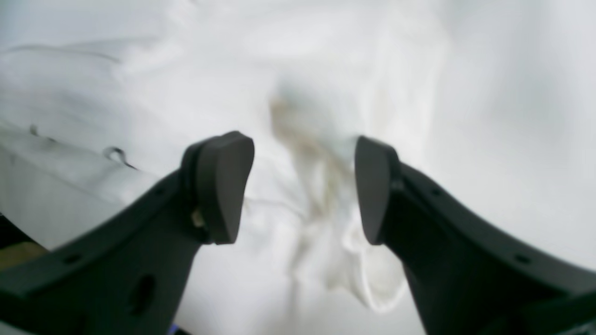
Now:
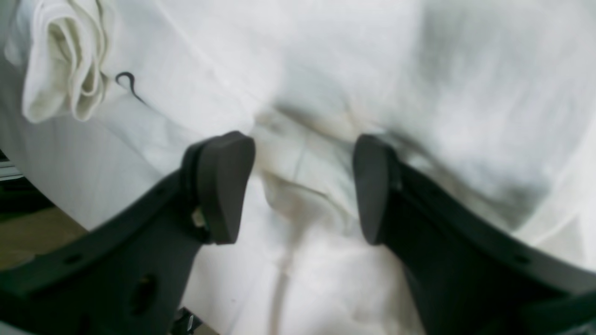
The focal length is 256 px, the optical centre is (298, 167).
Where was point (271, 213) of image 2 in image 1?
hidden
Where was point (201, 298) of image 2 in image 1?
hidden
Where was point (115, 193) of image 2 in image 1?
[81, 218]
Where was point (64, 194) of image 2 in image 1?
[33, 225]
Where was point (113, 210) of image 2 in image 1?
[79, 233]
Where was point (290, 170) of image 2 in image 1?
hidden
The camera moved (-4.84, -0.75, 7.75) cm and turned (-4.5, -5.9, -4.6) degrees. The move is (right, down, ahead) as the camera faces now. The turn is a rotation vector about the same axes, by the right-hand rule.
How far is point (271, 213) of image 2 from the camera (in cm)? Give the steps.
Match in image 1: hidden, so can't triangulate
Depth by eye ≈ 13.5 cm
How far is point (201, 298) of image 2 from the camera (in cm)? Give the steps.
Match in image 1: hidden, so can't triangulate
Depth by eye ≈ 19.2 cm
